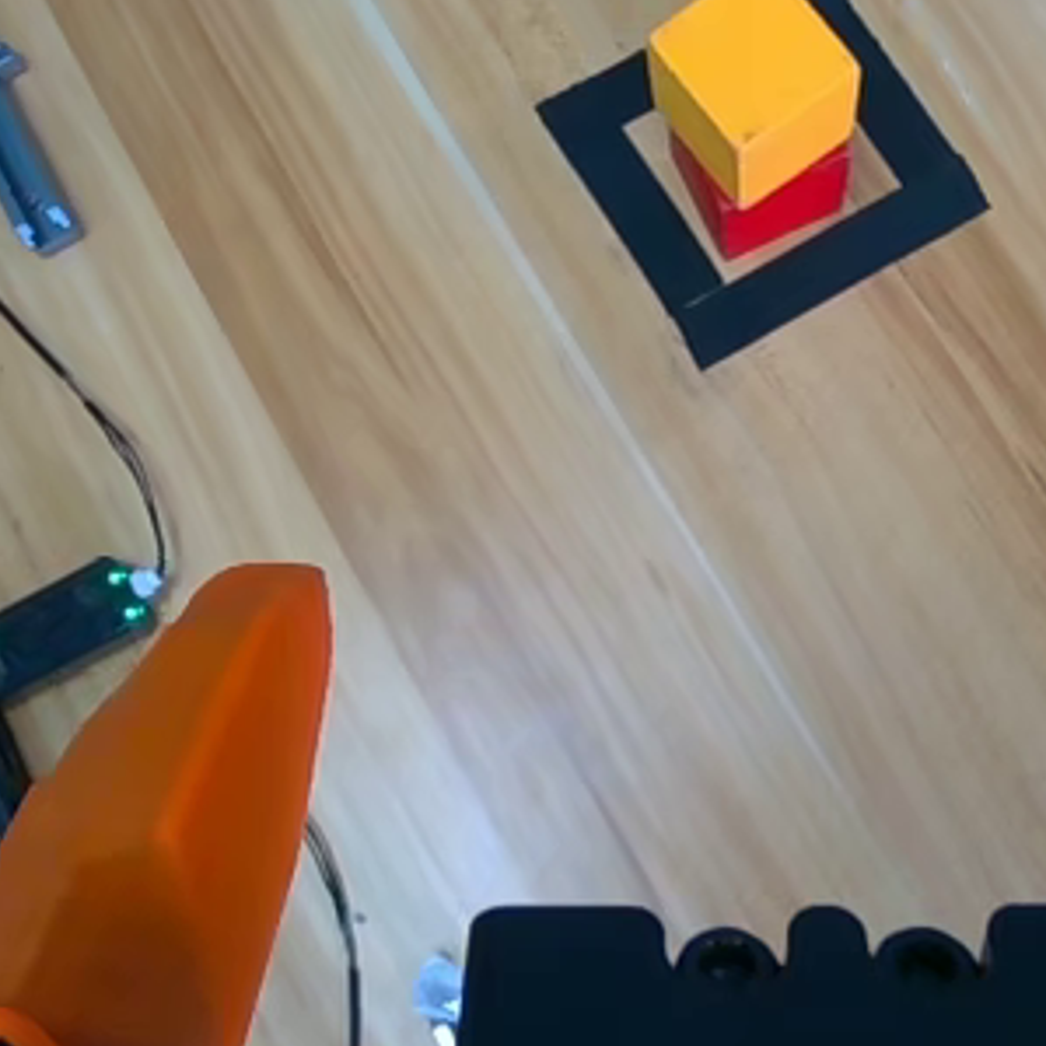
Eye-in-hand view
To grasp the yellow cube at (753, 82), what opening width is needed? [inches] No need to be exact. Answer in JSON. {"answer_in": 2}
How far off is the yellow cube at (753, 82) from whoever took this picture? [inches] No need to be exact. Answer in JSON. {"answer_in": 14}
